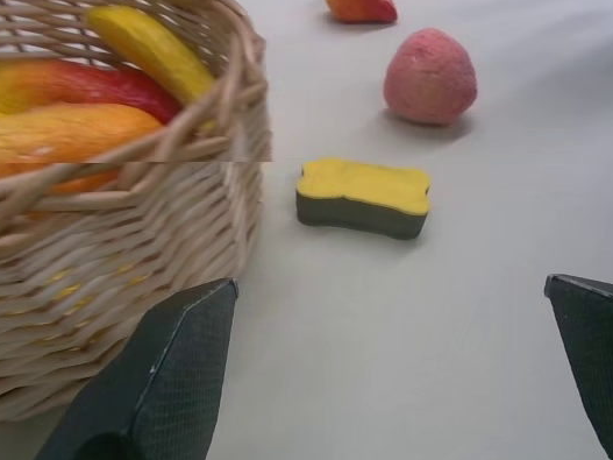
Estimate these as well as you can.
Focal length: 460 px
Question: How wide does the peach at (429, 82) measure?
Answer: 6.1 centimetres

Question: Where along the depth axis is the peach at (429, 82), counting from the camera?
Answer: 28.9 centimetres

